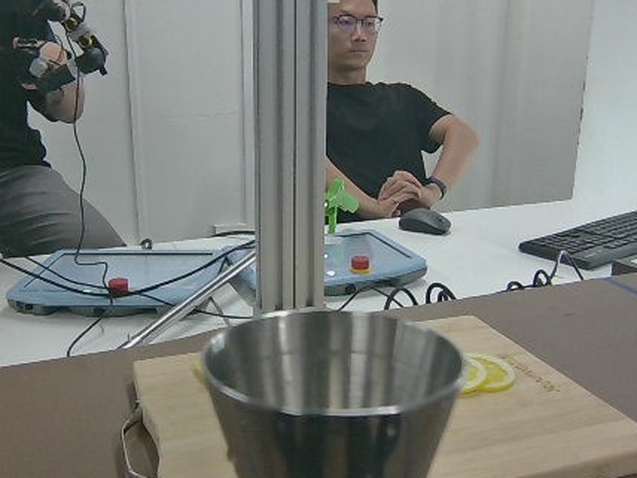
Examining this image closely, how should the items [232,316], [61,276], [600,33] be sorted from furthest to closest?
[600,33]
[61,276]
[232,316]

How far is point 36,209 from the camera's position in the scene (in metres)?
1.409

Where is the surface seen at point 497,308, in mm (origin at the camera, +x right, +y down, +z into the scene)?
(190, 74, 750)

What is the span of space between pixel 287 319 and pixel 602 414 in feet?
1.420

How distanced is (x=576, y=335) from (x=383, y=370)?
59.1 centimetres

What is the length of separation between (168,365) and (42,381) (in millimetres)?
111

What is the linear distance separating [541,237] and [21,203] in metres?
1.061

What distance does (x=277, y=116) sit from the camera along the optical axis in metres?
0.612

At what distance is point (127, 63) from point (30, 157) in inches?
36.19

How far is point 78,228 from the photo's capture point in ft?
4.561

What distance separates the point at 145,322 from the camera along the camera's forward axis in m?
0.953

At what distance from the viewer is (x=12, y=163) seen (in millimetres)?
1509

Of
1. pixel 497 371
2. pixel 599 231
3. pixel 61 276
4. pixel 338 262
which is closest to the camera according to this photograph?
pixel 497 371

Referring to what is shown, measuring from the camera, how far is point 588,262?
47.37 inches

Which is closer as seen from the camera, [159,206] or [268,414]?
[268,414]

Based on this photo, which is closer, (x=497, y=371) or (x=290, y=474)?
(x=290, y=474)

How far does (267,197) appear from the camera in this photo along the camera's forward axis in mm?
628

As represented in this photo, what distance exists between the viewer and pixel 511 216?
1542 millimetres

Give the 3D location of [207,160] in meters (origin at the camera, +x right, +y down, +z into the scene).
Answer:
(-0.417, -0.297, 2.583)

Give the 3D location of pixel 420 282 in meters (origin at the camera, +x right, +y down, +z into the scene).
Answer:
(0.163, 0.069, 1.124)

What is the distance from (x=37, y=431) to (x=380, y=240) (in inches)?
32.35

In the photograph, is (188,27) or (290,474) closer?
(290,474)

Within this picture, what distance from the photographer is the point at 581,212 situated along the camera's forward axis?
1577mm
